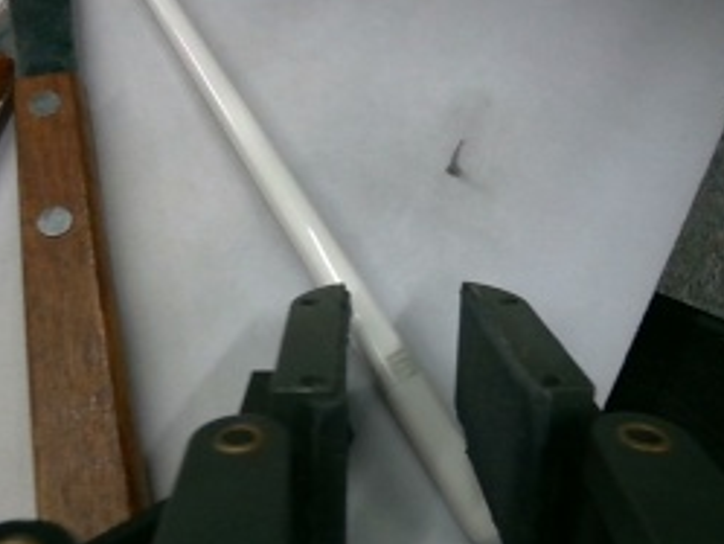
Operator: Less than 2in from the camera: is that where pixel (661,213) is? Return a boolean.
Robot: false
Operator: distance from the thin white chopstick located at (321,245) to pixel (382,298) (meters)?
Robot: 0.016m
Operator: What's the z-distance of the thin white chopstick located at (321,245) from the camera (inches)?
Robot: 4.8in
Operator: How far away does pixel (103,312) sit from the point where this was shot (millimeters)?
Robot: 106mm
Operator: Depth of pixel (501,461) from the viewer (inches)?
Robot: 3.1in
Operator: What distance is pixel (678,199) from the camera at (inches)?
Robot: 5.1in
